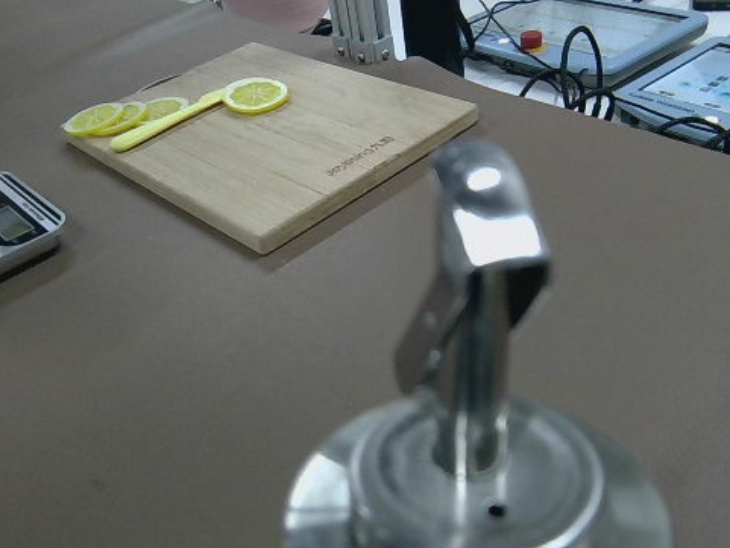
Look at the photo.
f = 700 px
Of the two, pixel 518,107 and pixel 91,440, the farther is pixel 518,107.
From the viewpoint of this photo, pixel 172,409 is 0.390 m away.
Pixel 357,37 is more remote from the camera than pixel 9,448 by 0.341 m.
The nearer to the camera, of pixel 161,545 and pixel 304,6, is pixel 161,545.
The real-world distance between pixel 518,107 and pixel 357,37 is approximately 0.203 m.
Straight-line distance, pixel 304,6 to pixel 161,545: 0.943 m.
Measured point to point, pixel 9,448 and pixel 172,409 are 0.088 m apart.
